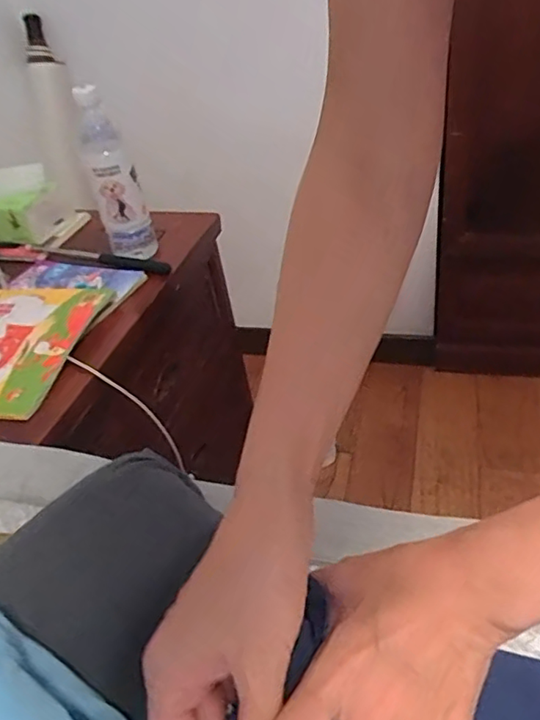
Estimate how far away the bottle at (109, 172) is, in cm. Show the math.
Endpoints: (81, 85), (140, 259)
Physical size ~ 24.5 cm
Size in the image = sqrt((140 - 81)**2 + (259 - 85)**2) = 184 px
Focal length ~ 560 px
Distance = focal length * physical size / size in the image = 560 * 24.5 / 184 = 74.6 cm
